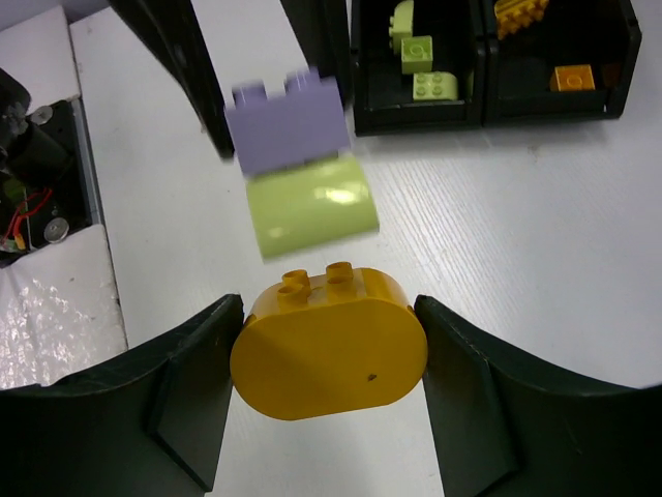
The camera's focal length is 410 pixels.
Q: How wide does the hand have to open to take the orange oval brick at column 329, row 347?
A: 2.3 inches.
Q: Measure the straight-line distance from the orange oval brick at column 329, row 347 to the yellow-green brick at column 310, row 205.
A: 1.8 inches.
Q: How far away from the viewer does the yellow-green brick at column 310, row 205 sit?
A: 4.2 inches.
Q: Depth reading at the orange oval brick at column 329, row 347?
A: 4.9 inches.
